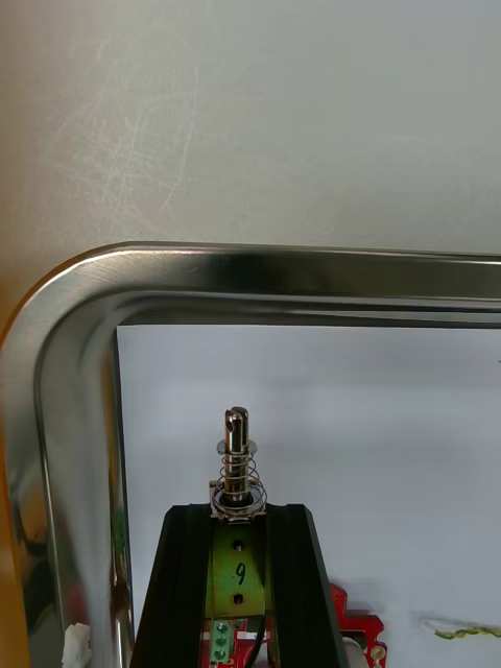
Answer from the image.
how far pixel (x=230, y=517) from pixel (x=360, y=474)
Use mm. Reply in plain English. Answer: Pixel (x=360, y=474) lies at a distance from pixel (x=230, y=517) of about 67 mm.
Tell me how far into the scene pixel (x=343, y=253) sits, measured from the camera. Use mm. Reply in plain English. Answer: The distance between the camera and pixel (x=343, y=253) comes out to 97 mm.
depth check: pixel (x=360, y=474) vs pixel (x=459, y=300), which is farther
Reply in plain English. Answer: Of pixel (x=360, y=474) and pixel (x=459, y=300), the one sitting further away is pixel (x=360, y=474).
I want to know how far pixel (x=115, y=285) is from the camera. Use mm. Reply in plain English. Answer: The z-distance from the camera to pixel (x=115, y=285) is 96 mm.
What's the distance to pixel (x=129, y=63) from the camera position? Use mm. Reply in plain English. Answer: The estimated depth of pixel (x=129, y=63) from the camera is 112 mm.
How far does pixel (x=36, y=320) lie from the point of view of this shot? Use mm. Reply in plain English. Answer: The camera is separated from pixel (x=36, y=320) by 97 mm.
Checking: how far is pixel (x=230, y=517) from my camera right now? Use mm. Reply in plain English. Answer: The range from the camera to pixel (x=230, y=517) is 97 mm.
